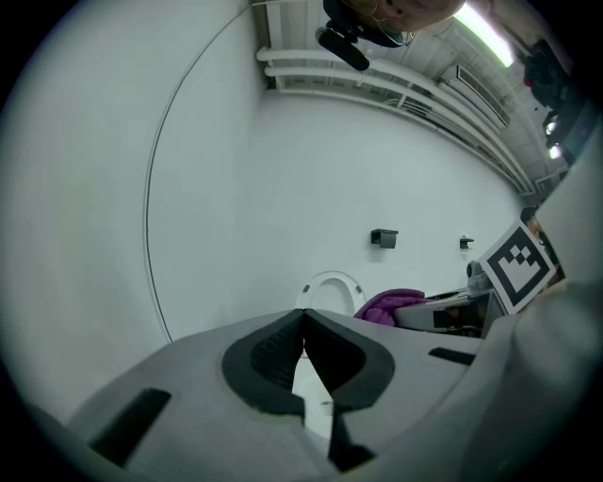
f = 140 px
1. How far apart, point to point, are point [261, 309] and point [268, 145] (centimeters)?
Around 129.1 cm, point to point.
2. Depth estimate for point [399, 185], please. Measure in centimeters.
That's 103.8 cm.
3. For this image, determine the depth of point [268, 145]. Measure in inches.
Roughly 40.5 in.
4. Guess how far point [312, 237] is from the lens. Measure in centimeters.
It's 100.6 cm away.
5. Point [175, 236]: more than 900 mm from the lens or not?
no
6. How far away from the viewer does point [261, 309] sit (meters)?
About 0.967 m from the camera.
